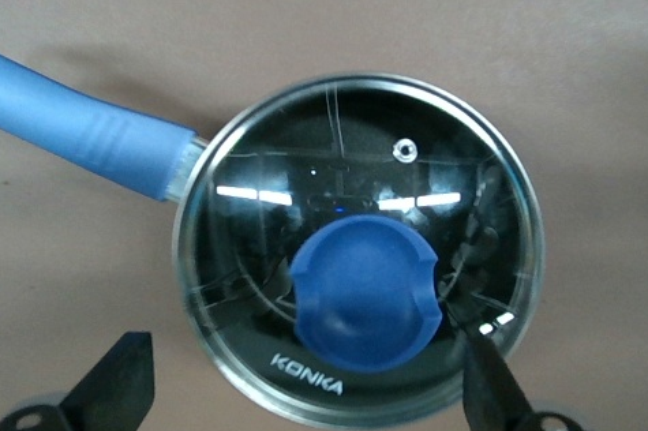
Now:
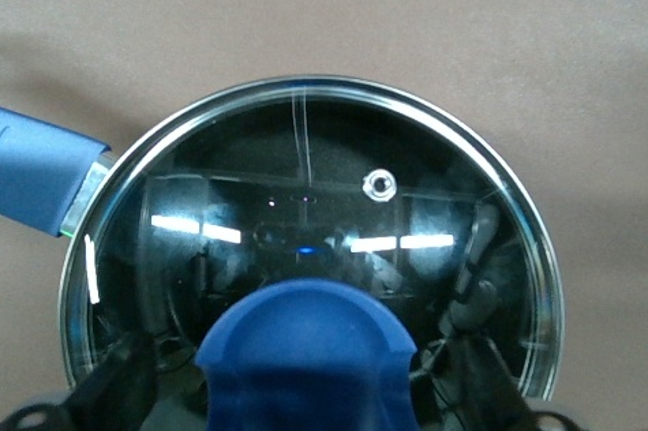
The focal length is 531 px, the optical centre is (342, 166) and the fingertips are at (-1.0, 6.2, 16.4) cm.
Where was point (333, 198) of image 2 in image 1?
[363, 166]
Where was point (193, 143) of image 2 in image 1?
[262, 129]
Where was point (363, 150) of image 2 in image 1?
[387, 127]
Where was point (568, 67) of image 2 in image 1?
[549, 50]
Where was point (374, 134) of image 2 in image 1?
[396, 113]
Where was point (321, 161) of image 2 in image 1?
[352, 137]
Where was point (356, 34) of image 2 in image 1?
[375, 32]
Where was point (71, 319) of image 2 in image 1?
[184, 258]
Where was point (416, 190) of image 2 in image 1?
[431, 157]
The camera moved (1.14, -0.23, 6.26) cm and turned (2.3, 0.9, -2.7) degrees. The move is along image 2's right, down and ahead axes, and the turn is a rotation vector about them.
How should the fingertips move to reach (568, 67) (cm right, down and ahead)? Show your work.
In image 1: (549, 50)
Lens distortion: small
With the camera's turn undone = (549, 50) rotated by (-2.3, -0.9, 2.7) degrees = (543, 82)
Disparity in x = 543 − 568 = -25 px
Pixels from centre = 543 − 342 = 201 px
Depth = (focal length × move right − pixels from centre × move ahead) ÷ disparity = (531 × 1.14 − 201 × 6.26) ÷ (-25) = (605.34 − 1258.26) ÷ (-25) = -652.92 ÷ (-25) = 26.1 cm
Right of the camera = (x − centre x) × depth ÷ focal length = (568 − 342) × 26.1 ÷ 531 = 11.1 cm
Down from the camera = (y − centre y) × depth ÷ focal length = (67 − 166) × 26.1 ÷ 531 = -4.9 cm
Offset = (right, down, depth) − fingertips = (11.1, -4.9, 26.1) − (-1.0, 6.2, 16.4) = (12.1, -11.1, 9.7) cm
If I closed now, would that point be between the fingertips? no
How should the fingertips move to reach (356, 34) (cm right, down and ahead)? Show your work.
In image 1: (375, 32)
Lens distortion: small
With the camera's turn undone = (375, 32) rotated by (-2.3, -0.9, 2.7) degrees = (372, 56)
Disparity in y = 56 − 34 = 22 px
Pixels from centre = 56 − 166 = -110 px
Depth = (focal length × move down − pixels from centre × move ahead) ÷ disparity = (531 × (-0.23) − (-110) × 6.26) ÷ 22 = (-122.13 − (-688.6)) ÷ 22 = 566.47 ÷ 22 = 25.7 cm
Right of the camera = (x − centre x) × depth ÷ focal length = (356 − 342) × 25.7 ÷ 531 = 0.7 cm
Down from the camera = (y − centre y) × depth ÷ focal length = (34 − 166) × 25.7 ÷ 531 = -6.4 cm
Offset = (right, down, depth) − fingertips = (0.7, -6.4, 25.7) − (-1.0, 6.2, 16.4) = (1.7, -12.6, 9.3) cm
If I closed now, would that point be between the fingertips? no
